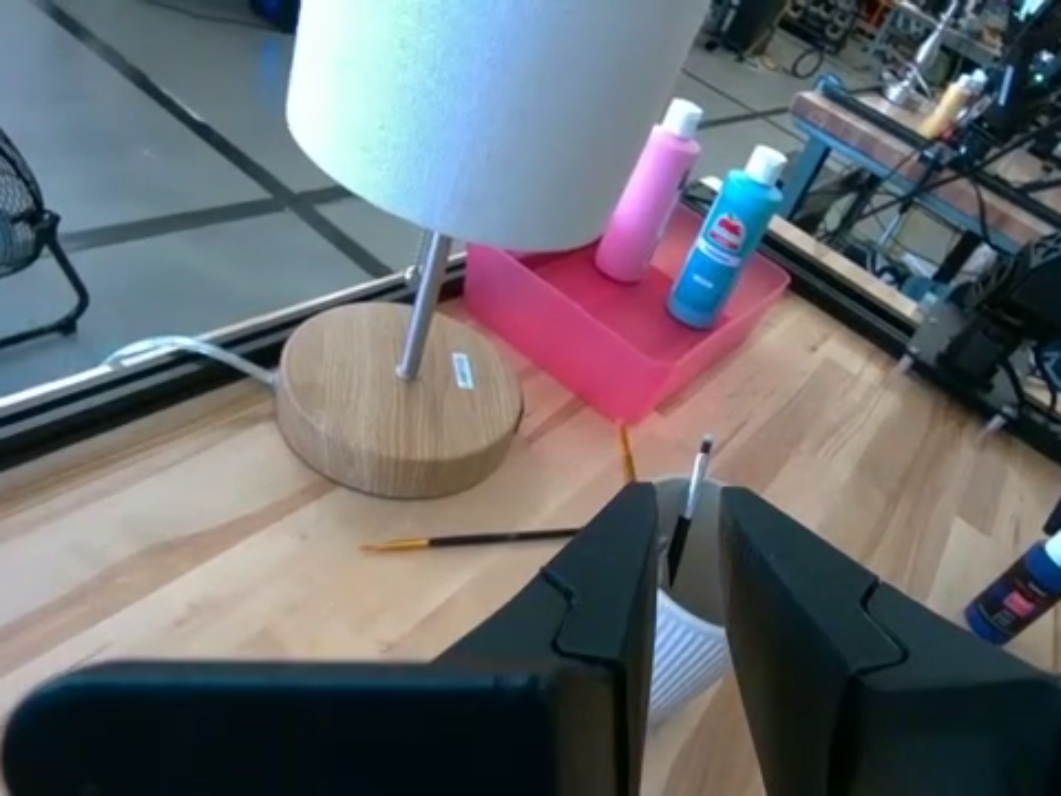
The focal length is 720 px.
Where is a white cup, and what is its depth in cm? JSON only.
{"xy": [692, 651], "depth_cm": 27.9}
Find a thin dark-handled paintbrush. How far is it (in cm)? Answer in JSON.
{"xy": [677, 533], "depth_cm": 32.9}
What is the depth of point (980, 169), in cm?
170.2
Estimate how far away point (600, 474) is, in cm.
47.0
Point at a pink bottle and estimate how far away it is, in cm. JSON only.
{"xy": [633, 233], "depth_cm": 64.5}
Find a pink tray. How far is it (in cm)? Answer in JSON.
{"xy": [589, 323], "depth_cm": 48.8}
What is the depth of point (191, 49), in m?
2.799
